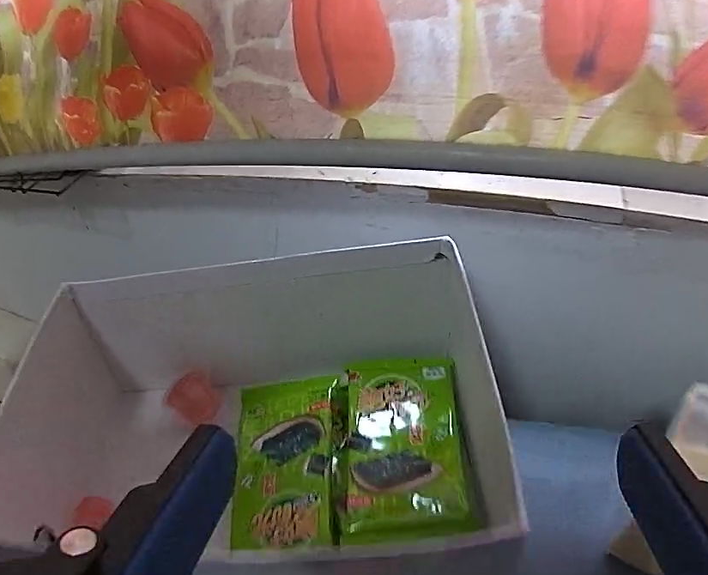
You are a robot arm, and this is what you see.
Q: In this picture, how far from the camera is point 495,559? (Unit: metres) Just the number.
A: 0.194
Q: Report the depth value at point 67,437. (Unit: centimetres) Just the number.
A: 32.6
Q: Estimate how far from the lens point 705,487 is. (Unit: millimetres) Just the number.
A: 73
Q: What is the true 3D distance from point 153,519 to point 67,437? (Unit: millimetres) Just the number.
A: 307
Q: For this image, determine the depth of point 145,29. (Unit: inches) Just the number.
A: 12.5
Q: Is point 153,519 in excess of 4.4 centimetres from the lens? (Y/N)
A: Y
